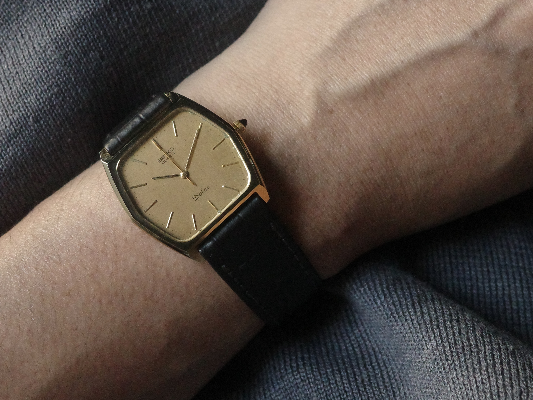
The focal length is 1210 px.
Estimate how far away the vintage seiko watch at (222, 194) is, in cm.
30.0
